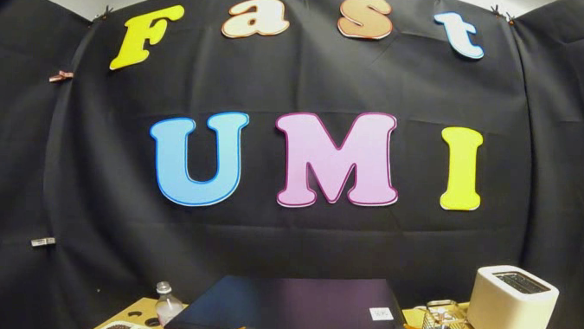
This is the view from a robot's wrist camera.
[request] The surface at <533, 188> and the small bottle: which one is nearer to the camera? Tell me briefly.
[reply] The small bottle.
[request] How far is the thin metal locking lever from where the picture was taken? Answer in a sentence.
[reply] I'd need a view that shows the thin metal locking lever, and this one doesn't.
